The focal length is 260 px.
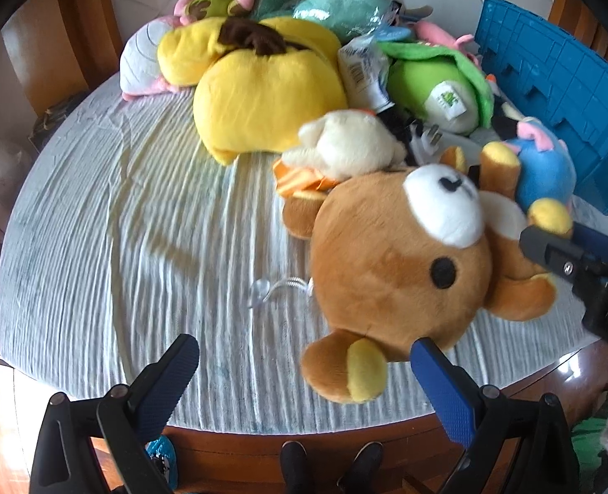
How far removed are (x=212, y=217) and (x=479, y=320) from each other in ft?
0.83

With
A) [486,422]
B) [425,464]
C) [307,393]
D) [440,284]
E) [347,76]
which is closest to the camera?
[486,422]

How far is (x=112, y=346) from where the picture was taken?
155 mm

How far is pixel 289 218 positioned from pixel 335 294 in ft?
0.25

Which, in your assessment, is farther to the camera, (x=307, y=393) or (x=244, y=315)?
(x=244, y=315)

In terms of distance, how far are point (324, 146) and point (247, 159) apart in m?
0.14

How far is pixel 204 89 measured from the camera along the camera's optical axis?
162 mm

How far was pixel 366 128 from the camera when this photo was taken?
0.415 ft

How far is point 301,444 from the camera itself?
2.224ft

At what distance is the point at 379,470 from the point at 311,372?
94.0 centimetres

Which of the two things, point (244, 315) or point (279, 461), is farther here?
point (279, 461)

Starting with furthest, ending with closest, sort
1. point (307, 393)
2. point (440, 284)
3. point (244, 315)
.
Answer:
1. point (244, 315)
2. point (307, 393)
3. point (440, 284)

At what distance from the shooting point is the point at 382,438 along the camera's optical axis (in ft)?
2.28

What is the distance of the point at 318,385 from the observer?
108mm

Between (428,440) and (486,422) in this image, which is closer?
(486,422)

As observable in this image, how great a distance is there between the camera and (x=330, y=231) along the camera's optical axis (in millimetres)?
127

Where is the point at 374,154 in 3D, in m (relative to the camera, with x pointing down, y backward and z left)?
(-0.053, -0.134, -0.040)

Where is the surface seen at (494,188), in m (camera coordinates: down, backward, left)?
(-0.046, -0.146, -0.140)

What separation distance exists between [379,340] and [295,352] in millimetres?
73

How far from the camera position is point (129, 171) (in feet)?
0.80

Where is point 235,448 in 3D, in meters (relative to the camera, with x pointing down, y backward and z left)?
(0.701, -0.662, 0.243)

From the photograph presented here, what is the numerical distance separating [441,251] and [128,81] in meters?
0.48

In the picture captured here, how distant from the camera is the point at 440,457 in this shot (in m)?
0.63
